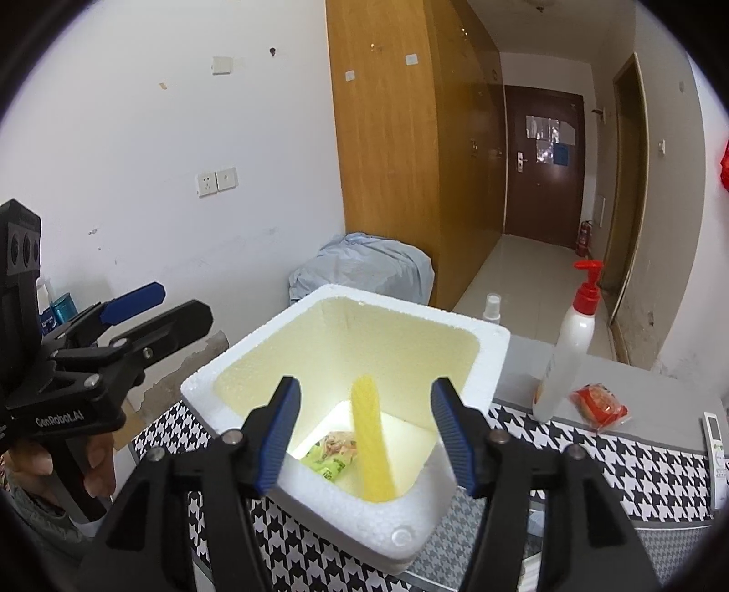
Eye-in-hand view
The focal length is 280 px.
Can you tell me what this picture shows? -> A foam box with a few items inside sits on a table with a black-and-white patterned cover, with gripper jaws in front of it and a hallway leading to a dark door behind.
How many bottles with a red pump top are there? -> One
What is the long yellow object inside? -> The white foam box
I'm wondering how far the spot at (391, 102) is from the small spray bottle at pixel (493, 310). (in millimetres) Write numbers in words. -> one thousand two hundred seventy-five millimetres
Measure how far the green snack packet at pixel (331, 461) and the spot at (362, 505) are from each other. (in millimetres) Write numbers in words. -> one hundred fifty millimetres
Has the white foam box at pixel (346, 295) got more than 100 millimetres of space between it and the camera? -> yes
